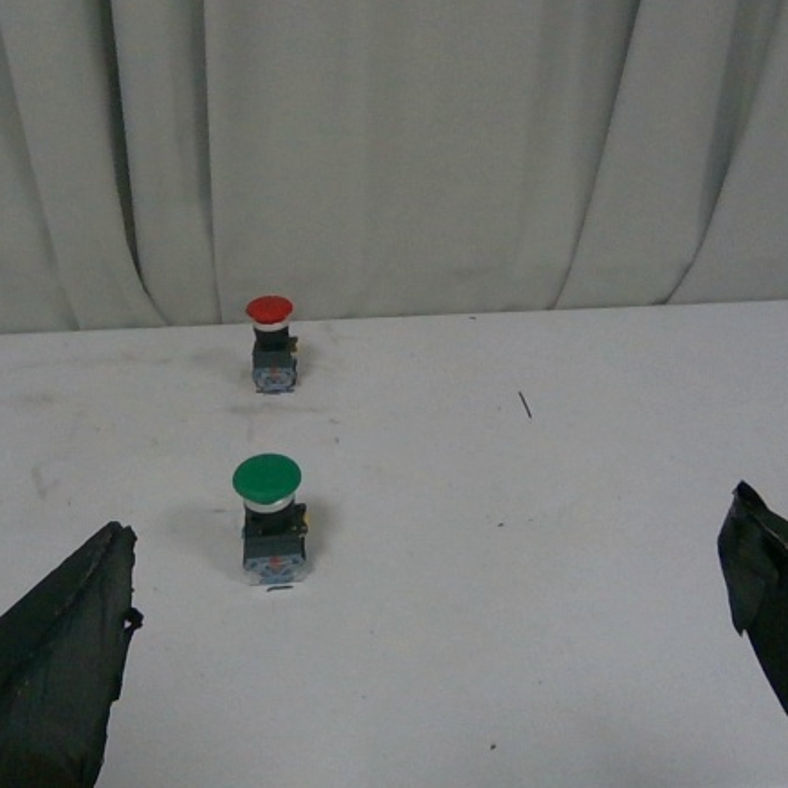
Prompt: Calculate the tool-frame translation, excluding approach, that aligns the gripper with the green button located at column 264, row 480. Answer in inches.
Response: 2.0 in to the left; 7.3 in down

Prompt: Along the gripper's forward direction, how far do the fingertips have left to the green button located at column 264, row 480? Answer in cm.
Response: 23.5 cm

